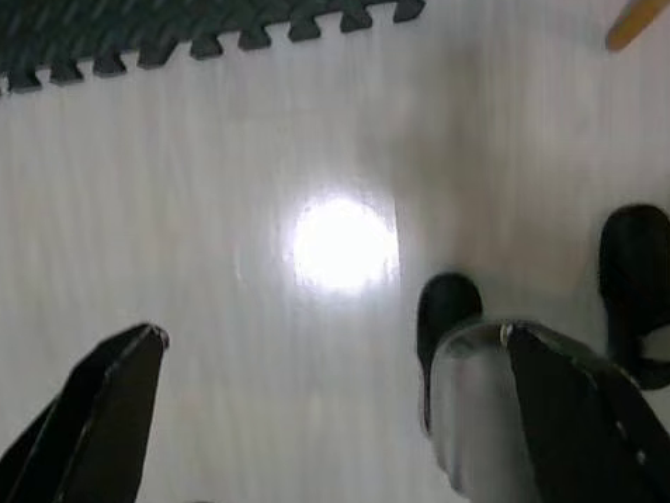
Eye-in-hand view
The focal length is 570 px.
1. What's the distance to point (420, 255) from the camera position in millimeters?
608 millimeters
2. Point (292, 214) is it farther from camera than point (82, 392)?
yes
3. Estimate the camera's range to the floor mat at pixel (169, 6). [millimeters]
585 millimeters
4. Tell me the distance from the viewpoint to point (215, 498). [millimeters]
658 millimeters
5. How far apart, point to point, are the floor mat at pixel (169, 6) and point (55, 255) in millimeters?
312 millimeters
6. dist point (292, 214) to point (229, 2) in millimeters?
221 millimeters
